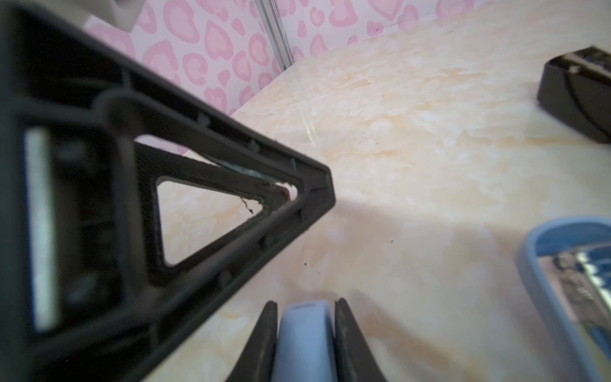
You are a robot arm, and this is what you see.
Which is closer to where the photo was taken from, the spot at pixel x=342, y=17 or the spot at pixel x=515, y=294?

the spot at pixel x=515, y=294

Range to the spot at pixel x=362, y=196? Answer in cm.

15.8 cm

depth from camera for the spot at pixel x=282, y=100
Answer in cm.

38.2 cm

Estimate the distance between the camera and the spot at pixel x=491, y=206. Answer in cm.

11.9 cm

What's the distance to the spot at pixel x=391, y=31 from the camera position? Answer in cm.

44.4 cm

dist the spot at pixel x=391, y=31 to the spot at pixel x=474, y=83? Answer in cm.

32.0 cm

